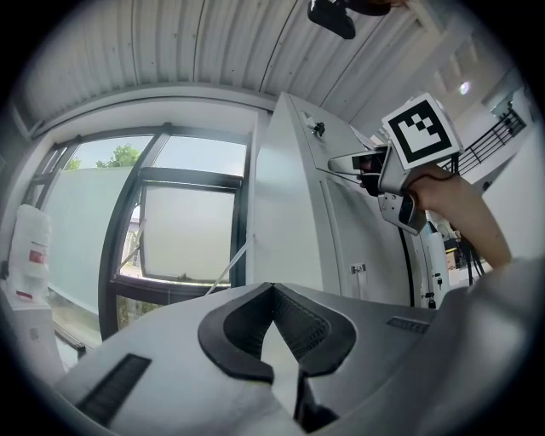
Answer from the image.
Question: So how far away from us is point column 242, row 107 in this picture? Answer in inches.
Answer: Somewhere near 39.5 inches.

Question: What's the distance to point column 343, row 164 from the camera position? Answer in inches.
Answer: Point column 343, row 164 sits about 7.1 inches away.

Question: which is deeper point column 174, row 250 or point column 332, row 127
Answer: Point column 174, row 250 sits farther back.

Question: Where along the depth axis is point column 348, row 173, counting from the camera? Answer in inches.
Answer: Approximately 6.9 inches.

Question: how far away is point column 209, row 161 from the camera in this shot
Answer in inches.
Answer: That's 43.6 inches.

